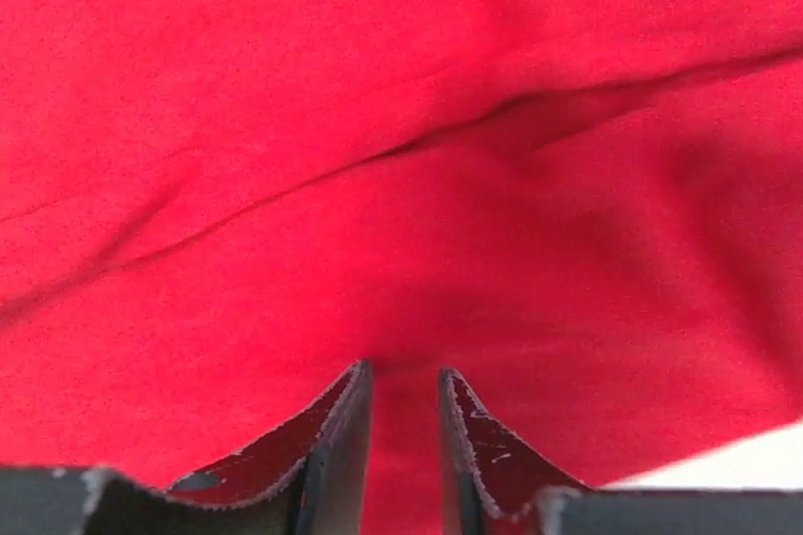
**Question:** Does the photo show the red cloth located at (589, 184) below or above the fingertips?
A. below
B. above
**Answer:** B

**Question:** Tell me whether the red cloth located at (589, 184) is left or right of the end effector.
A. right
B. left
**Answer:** A

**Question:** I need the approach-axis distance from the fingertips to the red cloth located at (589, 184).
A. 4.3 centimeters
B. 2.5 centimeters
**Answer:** A

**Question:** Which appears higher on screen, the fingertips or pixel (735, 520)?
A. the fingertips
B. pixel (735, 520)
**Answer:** A

